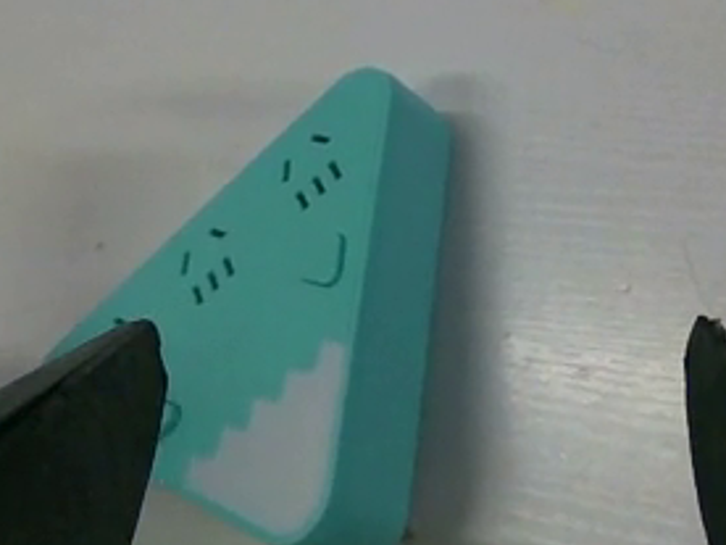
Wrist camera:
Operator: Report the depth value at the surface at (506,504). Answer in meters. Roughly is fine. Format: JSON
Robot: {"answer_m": 0.27}
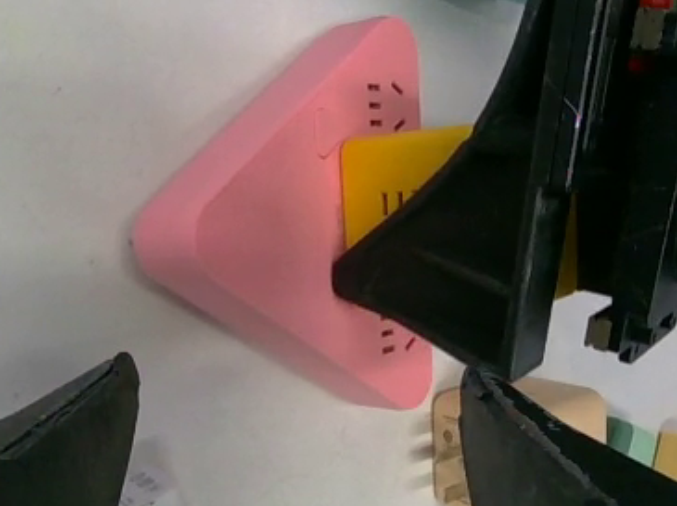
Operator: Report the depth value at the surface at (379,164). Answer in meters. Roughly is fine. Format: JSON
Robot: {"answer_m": 0.24}
